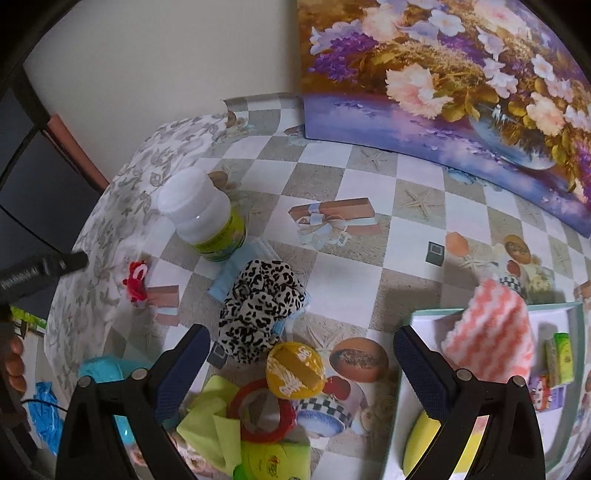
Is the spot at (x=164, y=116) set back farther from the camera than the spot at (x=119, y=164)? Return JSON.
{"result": false}
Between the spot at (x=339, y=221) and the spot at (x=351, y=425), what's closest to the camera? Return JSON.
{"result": "spot at (x=351, y=425)"}
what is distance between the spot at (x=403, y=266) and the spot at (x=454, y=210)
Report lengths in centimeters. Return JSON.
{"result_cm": 10.8}
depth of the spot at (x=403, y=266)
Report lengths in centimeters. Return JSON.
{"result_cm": 21.0}
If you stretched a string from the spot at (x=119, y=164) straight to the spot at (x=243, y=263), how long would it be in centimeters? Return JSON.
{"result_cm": 109.6}
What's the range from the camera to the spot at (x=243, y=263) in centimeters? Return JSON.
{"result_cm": 21.4}
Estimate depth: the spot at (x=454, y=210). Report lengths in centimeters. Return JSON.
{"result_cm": 22.3}
